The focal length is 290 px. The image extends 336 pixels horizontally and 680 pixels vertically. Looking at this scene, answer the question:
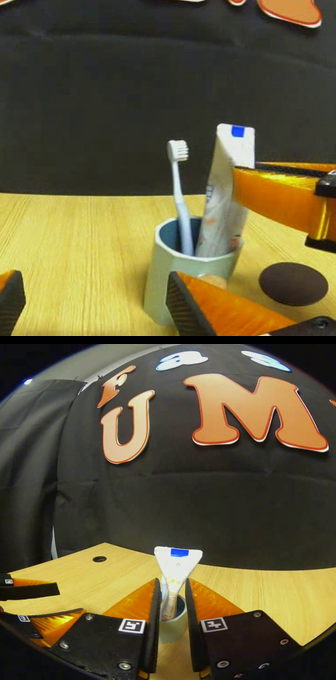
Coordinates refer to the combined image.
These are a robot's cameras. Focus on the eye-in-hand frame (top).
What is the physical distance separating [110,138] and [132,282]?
0.977ft

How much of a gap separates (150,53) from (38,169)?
0.33 m

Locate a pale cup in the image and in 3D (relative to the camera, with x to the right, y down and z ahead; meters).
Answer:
[163,270], at (0.000, 0.103, 0.241)

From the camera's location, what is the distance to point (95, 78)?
457 mm

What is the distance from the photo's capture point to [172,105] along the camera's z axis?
51.1 centimetres

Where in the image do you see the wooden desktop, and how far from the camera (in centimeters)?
(27,243), 36.8 centimeters

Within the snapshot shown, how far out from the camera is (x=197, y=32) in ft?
1.50

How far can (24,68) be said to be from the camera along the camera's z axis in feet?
1.37

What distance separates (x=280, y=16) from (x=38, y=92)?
503 mm

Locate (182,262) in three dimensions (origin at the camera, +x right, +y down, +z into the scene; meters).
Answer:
(0.015, 0.088, 0.226)

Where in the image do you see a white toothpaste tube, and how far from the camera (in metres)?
[226, 189], 0.230 metres

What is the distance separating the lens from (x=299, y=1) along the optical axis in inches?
18.09

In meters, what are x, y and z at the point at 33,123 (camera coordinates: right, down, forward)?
(-0.240, -0.090, 0.467)

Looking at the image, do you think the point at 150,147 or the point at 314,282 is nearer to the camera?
the point at 314,282

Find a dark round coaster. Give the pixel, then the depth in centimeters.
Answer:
(293, 283), 33.2 centimeters

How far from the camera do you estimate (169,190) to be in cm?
59.7

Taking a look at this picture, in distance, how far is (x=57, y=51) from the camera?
1.371 ft

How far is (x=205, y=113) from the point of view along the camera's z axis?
0.53m

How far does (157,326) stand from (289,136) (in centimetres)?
51.2

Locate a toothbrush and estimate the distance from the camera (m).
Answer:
[184,228], 0.255 m

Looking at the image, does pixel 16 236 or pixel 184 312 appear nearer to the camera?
pixel 184 312

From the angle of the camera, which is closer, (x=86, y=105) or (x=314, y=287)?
(x=314, y=287)
